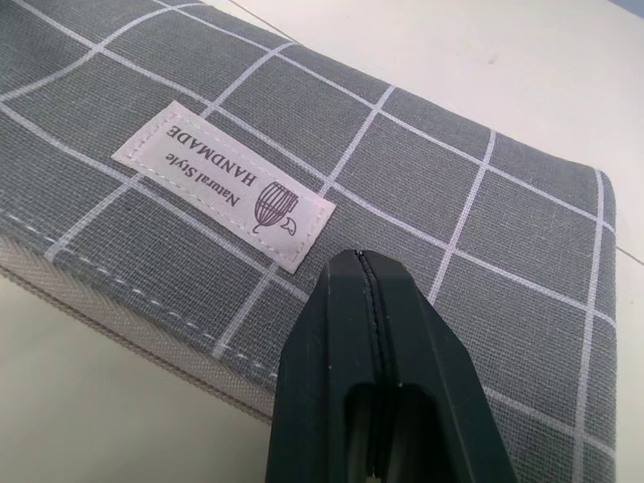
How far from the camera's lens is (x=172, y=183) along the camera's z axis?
0.10m

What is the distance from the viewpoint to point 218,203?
0.10 m

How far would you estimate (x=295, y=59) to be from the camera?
0.458ft

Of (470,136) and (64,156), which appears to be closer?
(64,156)

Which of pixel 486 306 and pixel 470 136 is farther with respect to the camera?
pixel 470 136

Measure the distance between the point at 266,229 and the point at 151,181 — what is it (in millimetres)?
31

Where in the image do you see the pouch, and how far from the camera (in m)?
(202,91), 0.121 m

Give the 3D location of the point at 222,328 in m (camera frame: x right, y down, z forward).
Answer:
(-0.020, 0.019, 0.085)

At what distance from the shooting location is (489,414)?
5.7 centimetres

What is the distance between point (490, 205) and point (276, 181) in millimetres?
66

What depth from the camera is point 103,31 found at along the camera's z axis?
124mm

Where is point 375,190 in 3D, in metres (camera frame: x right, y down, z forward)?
(0.017, -0.015, 0.117)

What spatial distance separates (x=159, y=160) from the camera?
0.340ft

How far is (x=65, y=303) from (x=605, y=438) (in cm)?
12.3

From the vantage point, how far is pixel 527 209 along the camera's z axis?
0.411 feet

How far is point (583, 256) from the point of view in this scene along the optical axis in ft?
0.40

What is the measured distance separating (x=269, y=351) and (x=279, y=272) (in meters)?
0.02
